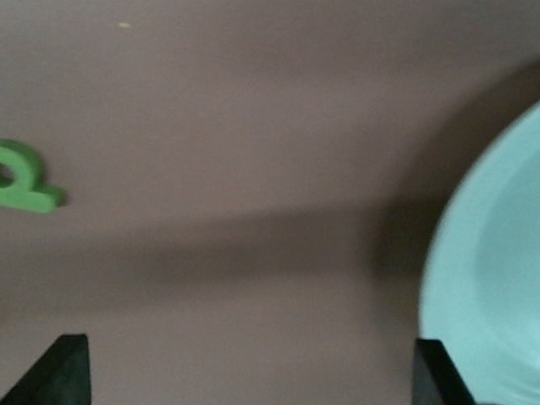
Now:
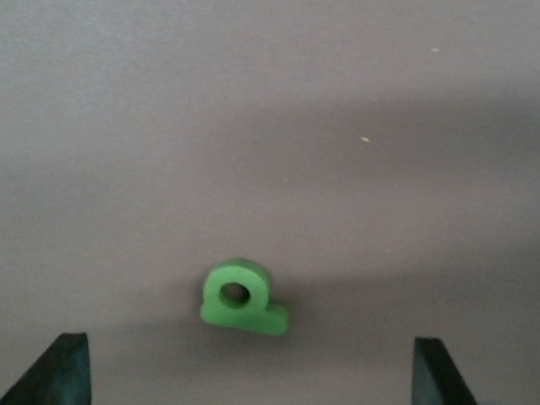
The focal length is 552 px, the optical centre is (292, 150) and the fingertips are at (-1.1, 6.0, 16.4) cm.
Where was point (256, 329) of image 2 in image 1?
[21, 207]
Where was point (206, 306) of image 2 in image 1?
out of view
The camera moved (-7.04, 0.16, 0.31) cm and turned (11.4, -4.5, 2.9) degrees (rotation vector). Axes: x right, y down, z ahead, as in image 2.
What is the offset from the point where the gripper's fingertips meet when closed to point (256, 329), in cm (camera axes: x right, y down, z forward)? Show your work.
In image 1: (21, 207)
Lens distortion: small
Corrected for the turn = (21, 207) rotated by (-11.4, 4.5, -2.9) degrees = (69, 331)
Disparity in x = 69 − 256 = -187 px
Pixels from centre = 69 − 292 = -223 px
Depth = (focal length × move right − pixels from centre × move ahead) ÷ disparity = (552 × (-7.04) − (-223) × 0.31) ÷ (-187) = (-3886.08 − (-69.13)) ÷ (-187) = -3816.95 ÷ (-187) = 20.4 cm
Right of the camera = (x − centre x) × depth ÷ focal length = (256 − 292) × 20.4 ÷ 552 = -1.3 cm
Down from the camera = (y − centre y) × depth ÷ focal length = (329 − 150) × 20.4 ÷ 552 = 6.6 cm
Offset = (right, down, depth) − fingertips = (-1.3, 6.6, 20.4) − (-1.1, 6.0, 16.4) = (-0.2, 0.6, 4.0) cm
Between the fingers? no
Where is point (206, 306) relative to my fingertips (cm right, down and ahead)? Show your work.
In image 1: out of view, so can't triangulate
Depth ≈ 20.3 cm
Right of the camera = (x − centre x) × depth ÷ focal length = (206 − 292) × 20.3 ÷ 552 = -3.2 cm
Down from the camera = (y − centre y) × depth ÷ focal length = (306 − 150) × 20.3 ÷ 552 = 5.7 cm
Offset = (right, down, depth) − fingertips = (-3.2, 5.7, 20.3) − (-1.1, 6.0, 16.4) = (-2.1, -0.3, 3.9) cm
Between the fingers? no
